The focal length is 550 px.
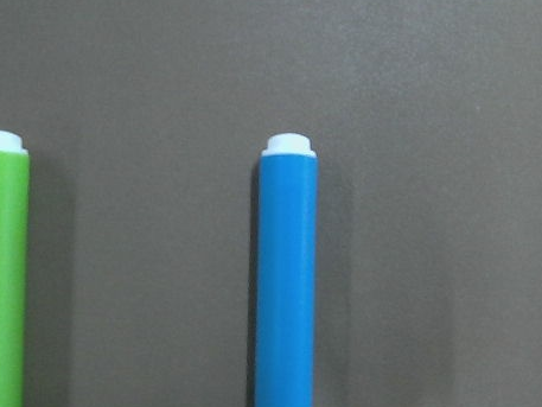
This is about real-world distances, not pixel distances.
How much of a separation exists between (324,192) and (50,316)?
0.285 ft

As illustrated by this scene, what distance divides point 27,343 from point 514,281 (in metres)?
0.142

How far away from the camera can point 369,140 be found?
16.4 centimetres

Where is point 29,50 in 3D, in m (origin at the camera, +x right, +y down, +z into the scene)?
(-0.071, -0.045, 0.158)

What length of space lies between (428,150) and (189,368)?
0.311ft

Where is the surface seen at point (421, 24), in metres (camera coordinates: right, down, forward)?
(0.045, -0.054, 0.166)

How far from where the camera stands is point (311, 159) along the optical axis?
0.151 m

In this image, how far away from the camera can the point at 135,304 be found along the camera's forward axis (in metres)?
0.157

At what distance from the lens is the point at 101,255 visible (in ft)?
0.514

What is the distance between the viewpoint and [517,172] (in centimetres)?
16.6

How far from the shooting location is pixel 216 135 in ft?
0.527

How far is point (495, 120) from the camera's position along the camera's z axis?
0.166 meters

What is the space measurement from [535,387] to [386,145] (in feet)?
0.271

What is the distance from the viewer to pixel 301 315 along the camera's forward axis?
14.8 centimetres

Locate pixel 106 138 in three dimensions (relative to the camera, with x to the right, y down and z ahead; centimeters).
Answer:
(-4.8, -1.9, 15.8)

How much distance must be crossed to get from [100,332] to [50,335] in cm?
1.4

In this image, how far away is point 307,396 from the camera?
149 mm

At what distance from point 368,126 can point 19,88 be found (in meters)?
0.103
